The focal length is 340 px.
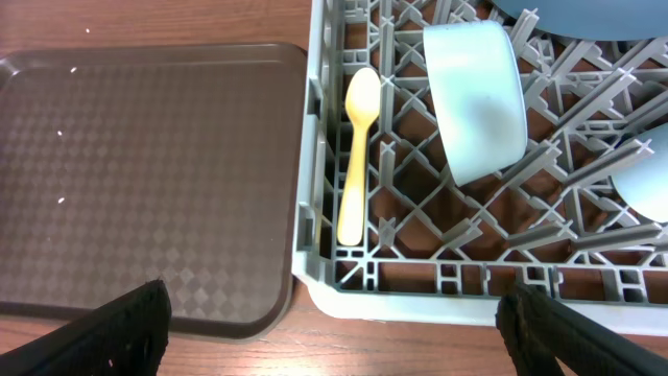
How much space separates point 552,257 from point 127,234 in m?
0.390

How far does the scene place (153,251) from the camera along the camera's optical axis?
0.328 metres

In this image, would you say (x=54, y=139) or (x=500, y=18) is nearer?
(x=500, y=18)

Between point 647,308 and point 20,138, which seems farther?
point 20,138

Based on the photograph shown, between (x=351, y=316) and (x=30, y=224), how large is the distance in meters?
0.351

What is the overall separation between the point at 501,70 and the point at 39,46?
53.6 centimetres

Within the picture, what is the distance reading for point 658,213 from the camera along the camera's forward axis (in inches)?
9.97

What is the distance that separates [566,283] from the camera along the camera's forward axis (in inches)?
10.56

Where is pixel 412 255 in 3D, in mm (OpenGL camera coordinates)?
(71, -60, -295)

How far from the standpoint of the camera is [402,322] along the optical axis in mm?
281

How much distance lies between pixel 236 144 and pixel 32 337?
26.1 centimetres

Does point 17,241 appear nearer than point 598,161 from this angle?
No

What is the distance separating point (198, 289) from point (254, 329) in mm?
66

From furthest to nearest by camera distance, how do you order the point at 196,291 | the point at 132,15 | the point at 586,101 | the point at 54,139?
the point at 132,15 → the point at 54,139 → the point at 196,291 → the point at 586,101

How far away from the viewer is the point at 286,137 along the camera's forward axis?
34.3 centimetres

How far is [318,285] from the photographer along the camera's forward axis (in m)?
0.253

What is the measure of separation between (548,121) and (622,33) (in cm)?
8.2

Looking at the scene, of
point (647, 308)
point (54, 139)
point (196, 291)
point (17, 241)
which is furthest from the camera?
point (54, 139)

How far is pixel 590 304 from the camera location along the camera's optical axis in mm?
246

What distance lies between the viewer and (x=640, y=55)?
276 mm

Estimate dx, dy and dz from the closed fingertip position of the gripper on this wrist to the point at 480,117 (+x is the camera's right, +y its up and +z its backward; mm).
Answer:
(88, 76, -104)

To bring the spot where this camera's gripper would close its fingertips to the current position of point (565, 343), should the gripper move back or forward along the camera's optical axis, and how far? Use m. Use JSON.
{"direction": "back", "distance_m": 0.026}

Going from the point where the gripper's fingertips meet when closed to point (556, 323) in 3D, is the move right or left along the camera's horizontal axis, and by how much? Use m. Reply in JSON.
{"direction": "right", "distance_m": 0.049}

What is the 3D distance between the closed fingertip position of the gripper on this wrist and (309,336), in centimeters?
21.6

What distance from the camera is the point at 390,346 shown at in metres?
0.278

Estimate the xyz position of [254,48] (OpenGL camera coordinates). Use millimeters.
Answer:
(-85, 153, -373)

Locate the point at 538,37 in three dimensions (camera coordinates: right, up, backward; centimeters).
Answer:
(19.6, 14.1, -31.7)
